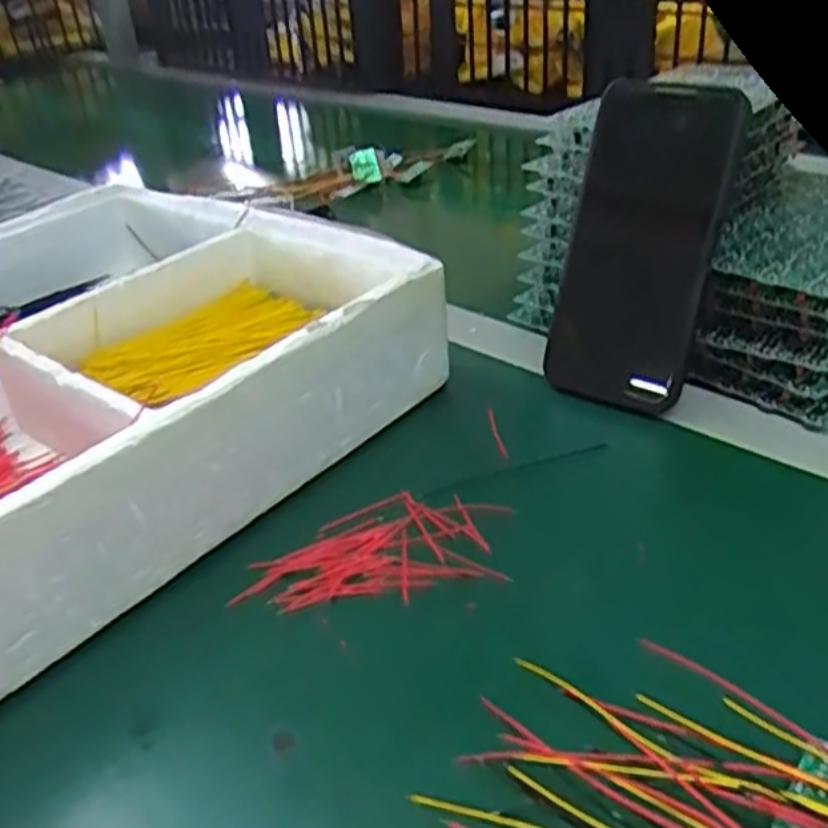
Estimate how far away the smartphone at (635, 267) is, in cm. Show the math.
Opposite edges: (681, 88), (601, 403)
Actual size across the view ≈ 17.1 cm
Size in the image = sqrt((681 - 601)^2 + (403 - 88)^2) = 325 px
Focal length ≈ 880 px
Distance from the camera = focal length * actual size / size in the image = 880 * 17.1 / 325 = 46.3 cm
